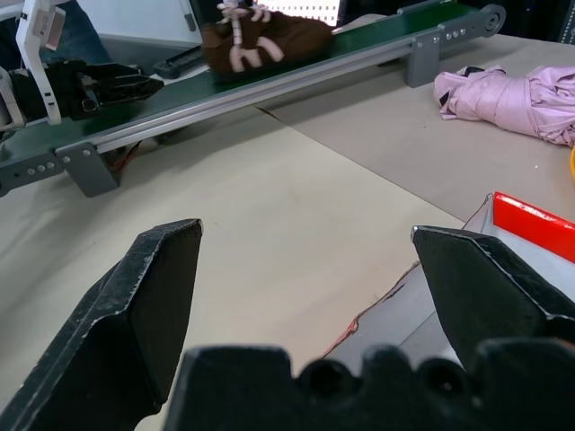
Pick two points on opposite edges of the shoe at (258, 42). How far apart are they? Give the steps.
True size ≈ 15.3 cm
Endpoints: (203, 42), (331, 42)
Apparent size = 331 - 203 = 128 px
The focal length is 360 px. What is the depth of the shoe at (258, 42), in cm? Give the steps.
Distance = focal length × true size / apparent size = 360 × 15.3 / 128 = 43.0 cm
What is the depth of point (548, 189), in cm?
31.2
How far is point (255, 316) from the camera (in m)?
0.27
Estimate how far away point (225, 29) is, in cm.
41.0
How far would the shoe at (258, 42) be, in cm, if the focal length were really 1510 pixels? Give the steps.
Distance = focal length × true size / apparent size = 1510 × 15.3 / 128 = 180.5 cm
